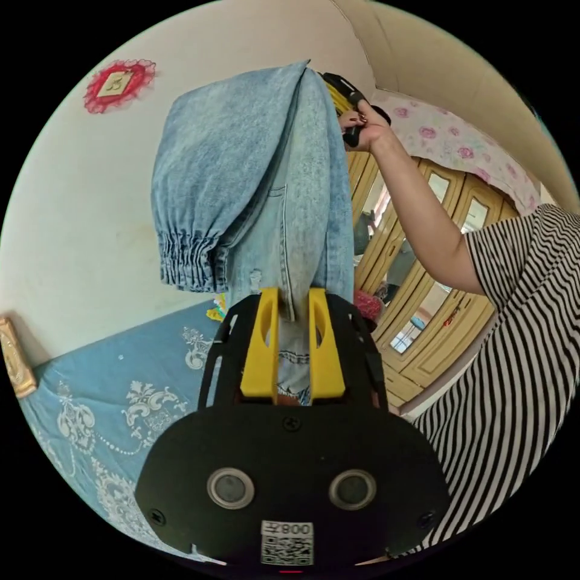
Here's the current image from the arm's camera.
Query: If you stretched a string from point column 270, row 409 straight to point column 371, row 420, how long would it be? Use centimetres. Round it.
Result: 4
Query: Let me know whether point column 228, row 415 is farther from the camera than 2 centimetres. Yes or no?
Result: Yes.
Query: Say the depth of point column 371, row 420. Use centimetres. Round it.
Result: 5
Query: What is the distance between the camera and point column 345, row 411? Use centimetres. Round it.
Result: 5
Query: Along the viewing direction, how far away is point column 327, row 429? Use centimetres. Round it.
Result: 5
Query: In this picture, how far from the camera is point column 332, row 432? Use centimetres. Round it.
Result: 4
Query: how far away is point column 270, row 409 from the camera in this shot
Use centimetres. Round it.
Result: 5
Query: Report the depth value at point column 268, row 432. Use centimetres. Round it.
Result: 4
